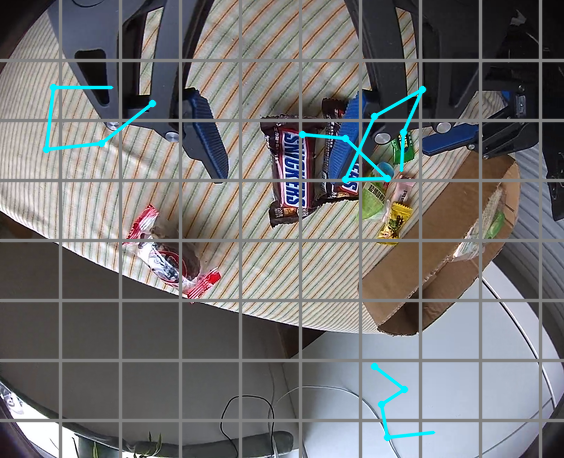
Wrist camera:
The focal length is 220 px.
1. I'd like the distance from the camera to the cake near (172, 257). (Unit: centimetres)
14.2 cm
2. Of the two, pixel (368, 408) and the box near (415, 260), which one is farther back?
pixel (368, 408)
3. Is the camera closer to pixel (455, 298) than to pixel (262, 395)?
yes
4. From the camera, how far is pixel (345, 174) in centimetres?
10.3 cm
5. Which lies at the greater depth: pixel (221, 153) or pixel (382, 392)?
pixel (382, 392)
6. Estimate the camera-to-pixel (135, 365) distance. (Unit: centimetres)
35.7 cm
